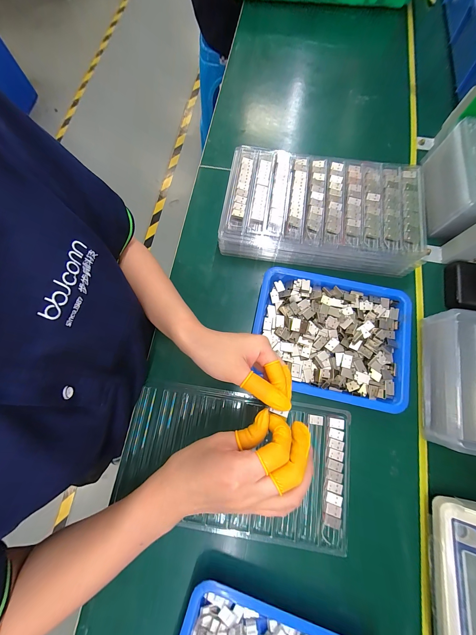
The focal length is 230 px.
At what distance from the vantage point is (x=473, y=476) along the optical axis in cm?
29.1

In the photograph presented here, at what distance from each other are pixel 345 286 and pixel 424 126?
51.6cm

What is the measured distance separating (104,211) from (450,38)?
2.631 feet

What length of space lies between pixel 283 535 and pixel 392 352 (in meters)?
0.275

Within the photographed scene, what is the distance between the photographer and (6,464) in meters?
0.165

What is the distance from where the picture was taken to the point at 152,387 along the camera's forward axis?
325mm

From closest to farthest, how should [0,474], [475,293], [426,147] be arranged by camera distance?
[0,474]
[475,293]
[426,147]

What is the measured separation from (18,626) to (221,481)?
0.738 ft

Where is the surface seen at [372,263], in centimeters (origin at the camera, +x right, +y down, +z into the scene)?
(20.4, -8.2, 35.3)

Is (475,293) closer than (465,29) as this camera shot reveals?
Yes

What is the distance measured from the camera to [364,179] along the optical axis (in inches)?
14.13

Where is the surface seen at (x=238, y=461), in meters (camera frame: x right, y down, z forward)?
(0.001, 0.115, 0.185)

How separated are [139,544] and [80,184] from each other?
34.1 cm

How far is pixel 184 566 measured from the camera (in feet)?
0.954

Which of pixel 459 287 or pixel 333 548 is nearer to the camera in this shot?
pixel 333 548

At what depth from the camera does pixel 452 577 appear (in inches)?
9.79

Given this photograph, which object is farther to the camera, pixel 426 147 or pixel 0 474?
pixel 426 147

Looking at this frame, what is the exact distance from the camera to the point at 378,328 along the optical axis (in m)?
0.331

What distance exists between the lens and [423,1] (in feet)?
1.748

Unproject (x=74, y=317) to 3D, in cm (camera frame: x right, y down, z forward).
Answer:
(-14.0, 0.0, 20.0)

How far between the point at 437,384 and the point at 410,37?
32.33 inches

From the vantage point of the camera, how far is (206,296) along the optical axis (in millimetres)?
368

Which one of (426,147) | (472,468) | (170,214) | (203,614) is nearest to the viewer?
(203,614)
